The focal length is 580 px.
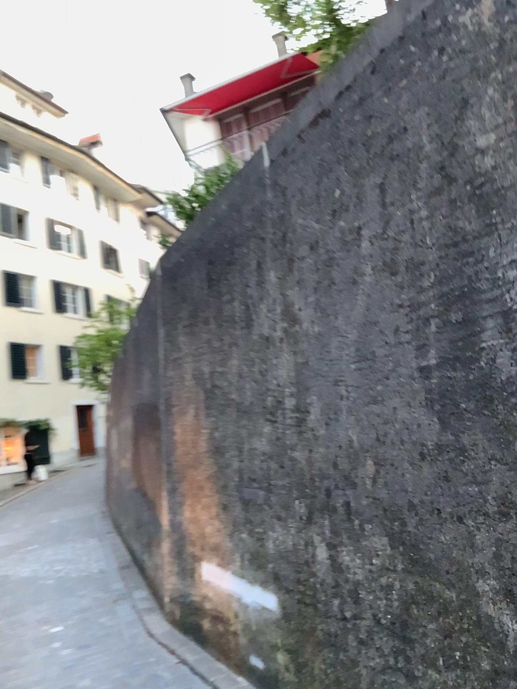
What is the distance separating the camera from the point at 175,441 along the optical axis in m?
4.06

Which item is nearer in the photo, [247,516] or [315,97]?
[315,97]

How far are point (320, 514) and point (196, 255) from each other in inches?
80.4

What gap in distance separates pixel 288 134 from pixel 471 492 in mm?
1961

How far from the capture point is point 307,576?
8.55 feet

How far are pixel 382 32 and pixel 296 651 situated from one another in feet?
8.93

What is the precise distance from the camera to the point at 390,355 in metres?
2.23

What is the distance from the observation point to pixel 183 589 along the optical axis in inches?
151

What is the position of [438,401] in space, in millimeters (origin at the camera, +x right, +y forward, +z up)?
(633, 2020, -223)

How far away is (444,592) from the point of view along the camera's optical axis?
1.93 meters

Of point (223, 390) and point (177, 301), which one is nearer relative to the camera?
point (223, 390)

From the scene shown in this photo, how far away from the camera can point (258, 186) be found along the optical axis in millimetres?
3221

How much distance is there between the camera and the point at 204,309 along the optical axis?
147 inches

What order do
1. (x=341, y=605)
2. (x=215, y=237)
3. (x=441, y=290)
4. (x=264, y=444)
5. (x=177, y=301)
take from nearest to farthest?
1. (x=441, y=290)
2. (x=341, y=605)
3. (x=264, y=444)
4. (x=215, y=237)
5. (x=177, y=301)

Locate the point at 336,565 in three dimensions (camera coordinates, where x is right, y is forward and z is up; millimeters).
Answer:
(331, 2420, -954)

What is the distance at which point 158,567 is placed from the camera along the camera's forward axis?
439cm

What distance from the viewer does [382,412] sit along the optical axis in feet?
7.38

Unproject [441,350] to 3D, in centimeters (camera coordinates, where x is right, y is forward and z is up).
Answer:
(64, 202, -4)

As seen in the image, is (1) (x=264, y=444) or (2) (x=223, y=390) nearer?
(1) (x=264, y=444)

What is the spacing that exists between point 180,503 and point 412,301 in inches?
97.0

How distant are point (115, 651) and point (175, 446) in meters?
1.36

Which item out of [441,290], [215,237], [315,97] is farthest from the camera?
[215,237]

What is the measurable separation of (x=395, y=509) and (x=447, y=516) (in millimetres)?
240
